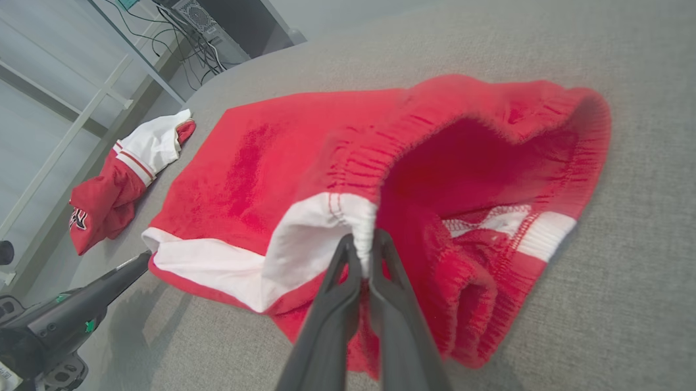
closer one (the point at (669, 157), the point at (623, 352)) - The point at (623, 352)
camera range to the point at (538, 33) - 219 mm
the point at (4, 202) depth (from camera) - 1533 mm
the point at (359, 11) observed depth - 652 mm
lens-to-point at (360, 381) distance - 161 mm
